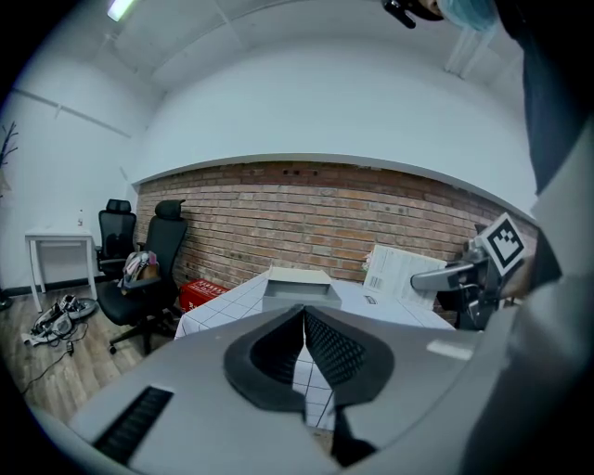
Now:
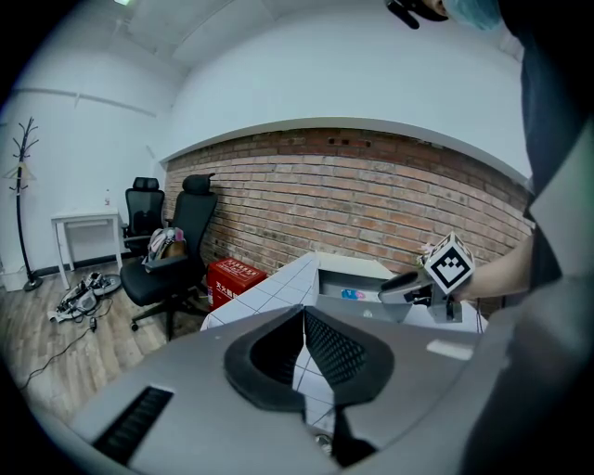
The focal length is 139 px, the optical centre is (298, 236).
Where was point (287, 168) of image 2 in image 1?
[249, 196]
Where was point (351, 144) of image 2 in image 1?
[301, 174]
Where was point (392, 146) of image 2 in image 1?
[335, 173]
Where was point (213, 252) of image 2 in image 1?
[185, 275]
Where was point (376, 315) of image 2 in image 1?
hidden
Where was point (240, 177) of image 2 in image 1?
[208, 204]
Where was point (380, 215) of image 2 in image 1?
[328, 232]
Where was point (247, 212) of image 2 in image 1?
[215, 236]
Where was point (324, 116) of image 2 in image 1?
[277, 152]
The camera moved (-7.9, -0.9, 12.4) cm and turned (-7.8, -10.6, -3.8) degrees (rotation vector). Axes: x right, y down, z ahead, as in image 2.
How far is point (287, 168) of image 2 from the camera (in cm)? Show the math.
In image 1: (249, 196)
Lens distortion: small
Without the rotation = (249, 196) rotated by (7.8, 10.6, 3.8) degrees = (278, 174)
Parallax in x = 278 - 287 = -9 px, too small to triangulate
Estimated depth ≈ 78.0 cm
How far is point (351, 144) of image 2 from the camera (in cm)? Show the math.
In image 1: (301, 174)
Lens distortion: too large to triangulate
Estimated depth ≈ 63.0 cm
